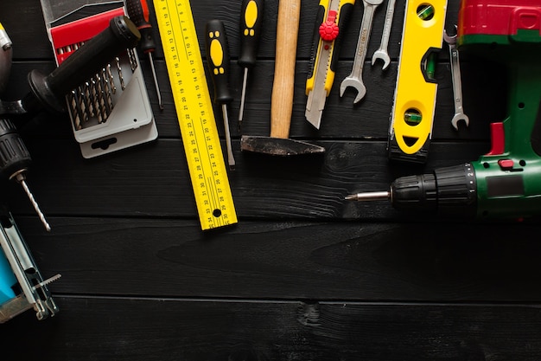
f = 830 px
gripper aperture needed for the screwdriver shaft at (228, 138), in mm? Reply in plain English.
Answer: The screwdriver shaft at (228, 138) measures 5mm across.
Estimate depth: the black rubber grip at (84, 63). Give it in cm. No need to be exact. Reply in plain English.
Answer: The black rubber grip at (84, 63) lies at roughly 86cm from the camera.
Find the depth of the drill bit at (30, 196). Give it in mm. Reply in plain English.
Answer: The depth of the drill bit at (30, 196) is 889mm.
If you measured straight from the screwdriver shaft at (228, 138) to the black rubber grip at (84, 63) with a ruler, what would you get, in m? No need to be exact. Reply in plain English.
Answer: The screwdriver shaft at (228, 138) and the black rubber grip at (84, 63) sit about 0.18m from each other.
